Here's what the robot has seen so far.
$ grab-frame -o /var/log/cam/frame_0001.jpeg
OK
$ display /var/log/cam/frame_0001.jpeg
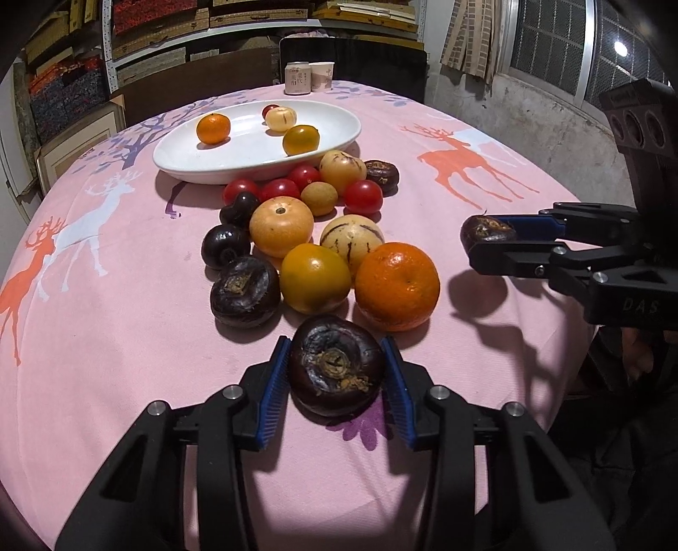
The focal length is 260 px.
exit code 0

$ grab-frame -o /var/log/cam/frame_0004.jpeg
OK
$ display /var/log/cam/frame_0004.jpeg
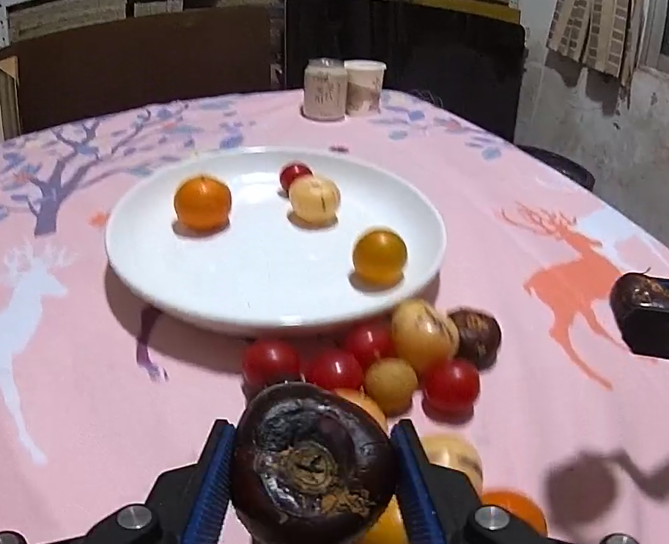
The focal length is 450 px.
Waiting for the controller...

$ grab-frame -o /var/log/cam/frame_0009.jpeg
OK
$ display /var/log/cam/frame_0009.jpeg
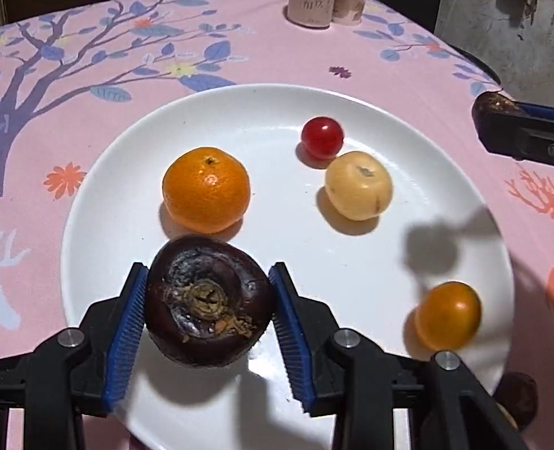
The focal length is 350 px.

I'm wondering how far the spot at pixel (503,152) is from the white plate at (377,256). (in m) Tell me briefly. Around 0.100 m.
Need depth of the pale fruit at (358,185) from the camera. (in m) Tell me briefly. About 0.194 m.
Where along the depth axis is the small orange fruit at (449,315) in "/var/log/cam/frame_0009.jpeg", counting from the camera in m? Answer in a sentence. It's about 0.152 m away.
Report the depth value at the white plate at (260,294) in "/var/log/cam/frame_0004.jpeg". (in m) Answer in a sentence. I'd say 0.299 m.
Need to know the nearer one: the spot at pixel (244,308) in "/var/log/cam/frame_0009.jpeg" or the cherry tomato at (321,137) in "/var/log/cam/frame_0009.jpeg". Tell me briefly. The spot at pixel (244,308) in "/var/log/cam/frame_0009.jpeg", it seems.
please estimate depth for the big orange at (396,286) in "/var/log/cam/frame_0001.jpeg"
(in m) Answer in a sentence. The camera is 0.117 m from the big orange at (396,286) in "/var/log/cam/frame_0001.jpeg".
